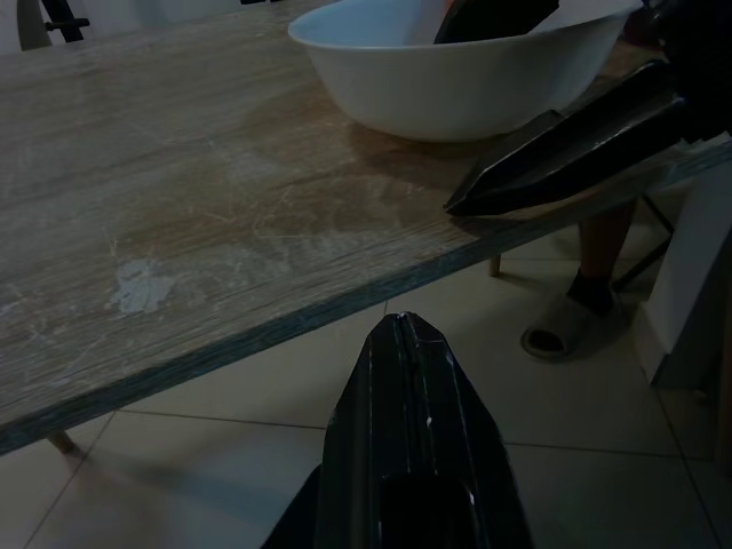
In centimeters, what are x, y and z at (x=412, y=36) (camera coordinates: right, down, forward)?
(2.7, -14.3, 27.1)

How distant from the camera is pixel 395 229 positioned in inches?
6.58

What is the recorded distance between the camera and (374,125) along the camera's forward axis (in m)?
0.213

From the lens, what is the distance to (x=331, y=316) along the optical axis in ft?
0.476

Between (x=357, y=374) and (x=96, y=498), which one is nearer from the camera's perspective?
(x=357, y=374)

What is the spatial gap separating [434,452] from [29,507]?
1080 millimetres

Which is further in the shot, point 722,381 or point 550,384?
point 550,384

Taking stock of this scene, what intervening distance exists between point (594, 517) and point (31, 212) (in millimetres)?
900

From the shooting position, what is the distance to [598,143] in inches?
5.15

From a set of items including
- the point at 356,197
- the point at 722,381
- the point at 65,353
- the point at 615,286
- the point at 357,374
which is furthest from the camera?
the point at 615,286

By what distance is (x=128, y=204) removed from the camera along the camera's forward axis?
0.208 m

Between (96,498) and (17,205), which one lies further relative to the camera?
(96,498)

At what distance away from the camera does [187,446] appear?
0.895 m

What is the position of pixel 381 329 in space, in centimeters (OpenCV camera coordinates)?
(0.3, 1.2, 9.7)

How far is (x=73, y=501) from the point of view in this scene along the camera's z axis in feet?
2.734

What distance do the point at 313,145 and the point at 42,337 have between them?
147 millimetres

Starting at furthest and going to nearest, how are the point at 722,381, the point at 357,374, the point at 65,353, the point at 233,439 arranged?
the point at 233,439
the point at 722,381
the point at 65,353
the point at 357,374

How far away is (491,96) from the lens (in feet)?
0.576

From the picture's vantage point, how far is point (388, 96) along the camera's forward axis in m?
0.188

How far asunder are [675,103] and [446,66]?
76 mm

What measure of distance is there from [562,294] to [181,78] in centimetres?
97.0

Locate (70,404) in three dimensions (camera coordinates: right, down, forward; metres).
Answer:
(-0.082, 0.036, 0.123)

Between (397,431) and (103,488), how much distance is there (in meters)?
1.002
